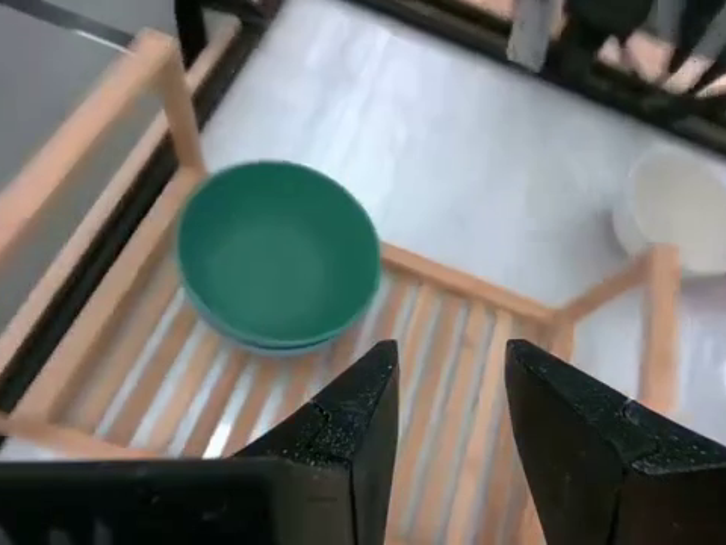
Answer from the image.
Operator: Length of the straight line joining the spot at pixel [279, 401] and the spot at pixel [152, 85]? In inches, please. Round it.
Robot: 10
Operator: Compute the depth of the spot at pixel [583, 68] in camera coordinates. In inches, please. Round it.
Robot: 24
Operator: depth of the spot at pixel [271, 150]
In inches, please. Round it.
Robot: 20
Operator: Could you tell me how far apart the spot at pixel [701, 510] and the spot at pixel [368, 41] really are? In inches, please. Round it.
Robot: 26
